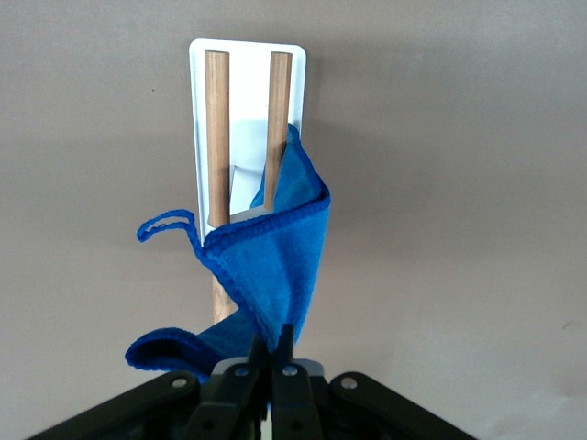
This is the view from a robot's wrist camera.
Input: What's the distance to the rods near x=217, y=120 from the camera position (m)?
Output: 0.228 meters.
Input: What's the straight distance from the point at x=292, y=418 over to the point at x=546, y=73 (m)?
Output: 0.439 meters.
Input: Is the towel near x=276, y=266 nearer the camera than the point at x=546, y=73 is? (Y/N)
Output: Y.
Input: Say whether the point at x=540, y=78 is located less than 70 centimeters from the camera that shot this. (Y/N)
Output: Y.
